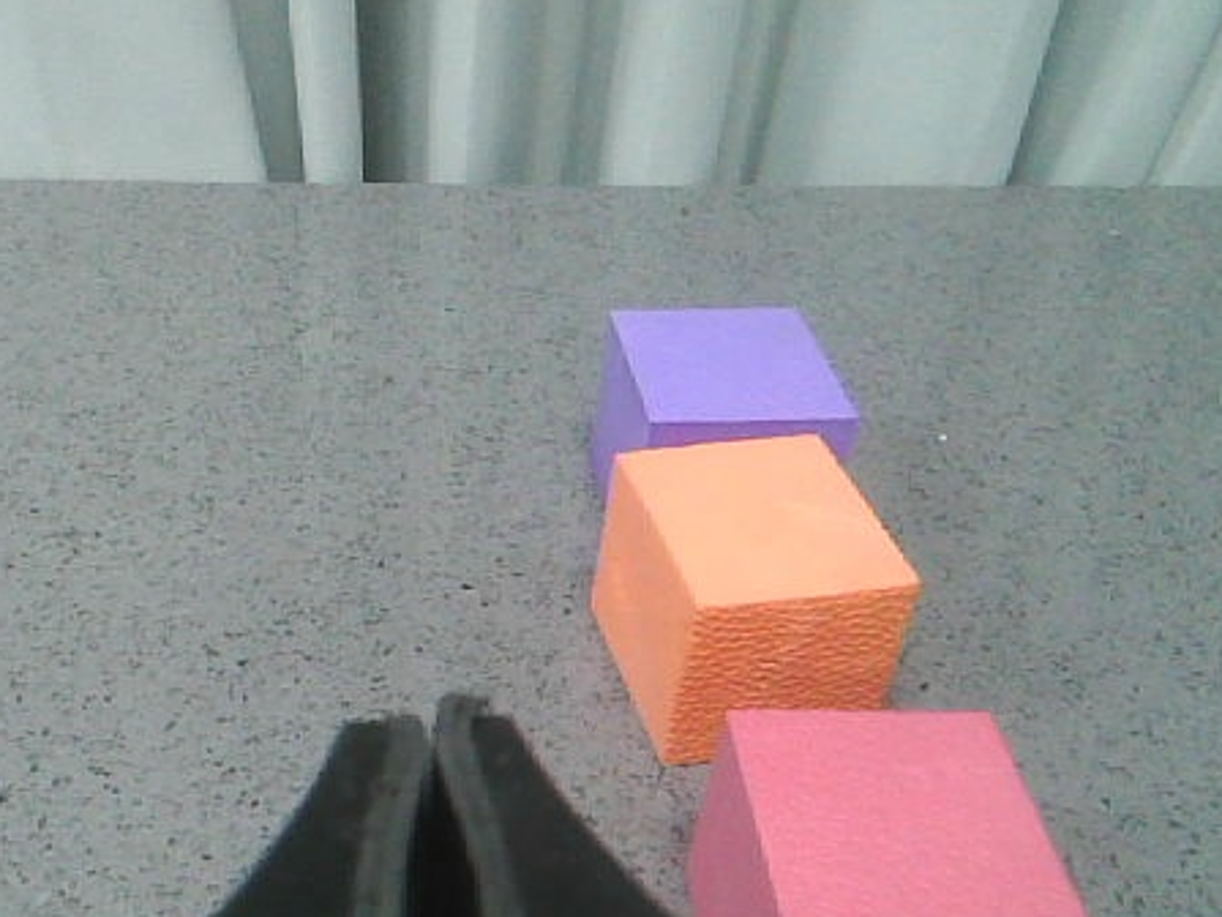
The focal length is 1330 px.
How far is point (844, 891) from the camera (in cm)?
26.0
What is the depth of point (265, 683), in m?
0.376
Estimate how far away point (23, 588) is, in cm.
40.4
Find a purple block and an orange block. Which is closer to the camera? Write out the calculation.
Purple block: at (740, 372), depth ~ 40.1 cm
Orange block: at (754, 585), depth ~ 32.7 cm
Compare the depths: 32.7 < 40.1
Closer: orange block
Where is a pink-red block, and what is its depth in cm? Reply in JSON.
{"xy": [879, 882], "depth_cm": 26.1}
